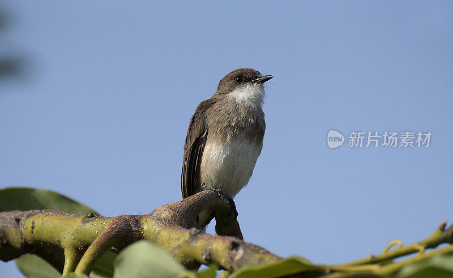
How long is the bird at pixel <226, 136> in actual size?
A. 5.1 inches B. 2.8 inches
A.
How wide should I open the fingers to get around the bird at pixel <226, 136>?
A. 1.1 inches B. 0.3 inches C. 2.4 inches D. 0.5 inches
C.
